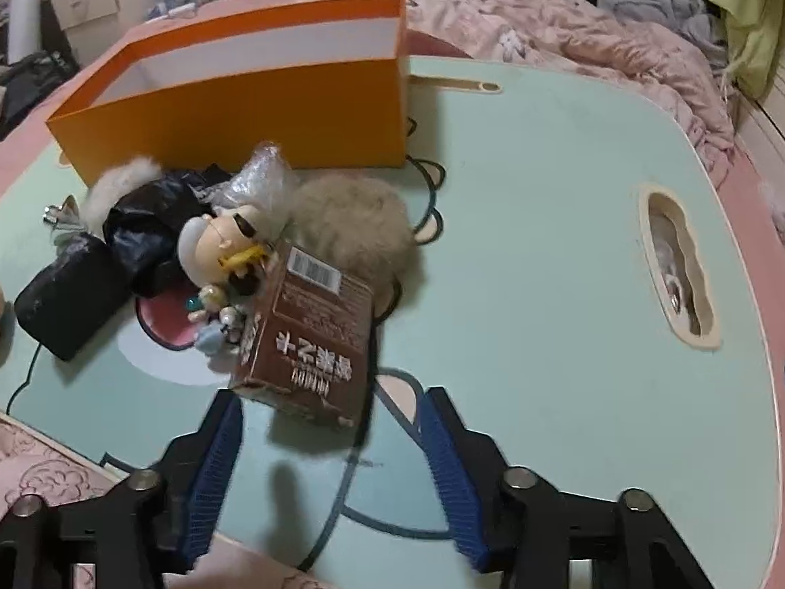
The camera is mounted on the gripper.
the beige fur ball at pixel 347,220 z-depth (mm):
164
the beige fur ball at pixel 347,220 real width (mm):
58
